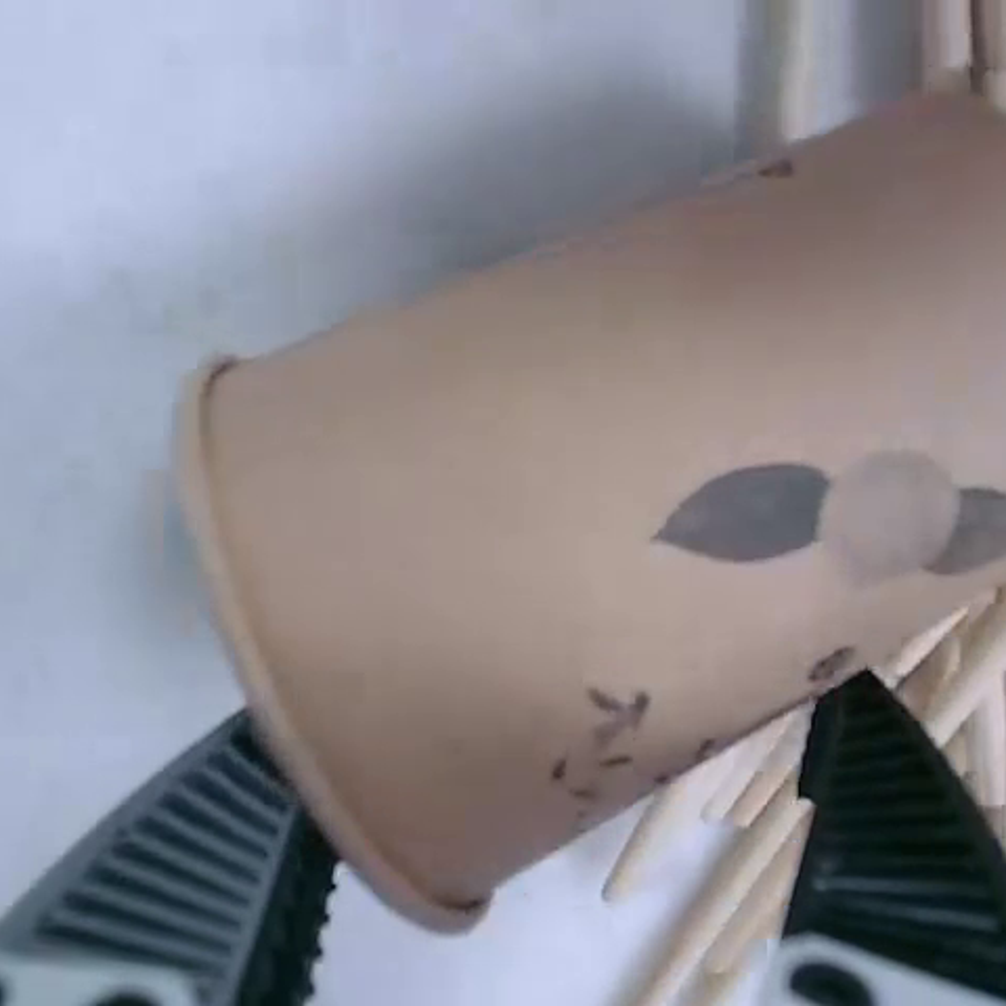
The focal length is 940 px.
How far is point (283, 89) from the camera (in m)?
0.141
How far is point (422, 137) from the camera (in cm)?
14.2
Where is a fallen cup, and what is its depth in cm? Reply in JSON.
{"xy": [600, 525], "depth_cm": 8.9}
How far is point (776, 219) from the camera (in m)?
0.098
